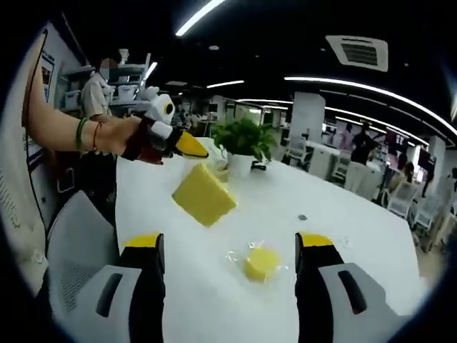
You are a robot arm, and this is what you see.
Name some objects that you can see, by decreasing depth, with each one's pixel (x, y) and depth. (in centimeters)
white mesh chair: [296, 150], 319.2 cm
white mesh chair: [343, 161], 234.0 cm
white storage bin: [126, 93], 165.7 cm
green potted plant: [244, 141], 74.1 cm
yellow round object: [261, 263], 28.7 cm

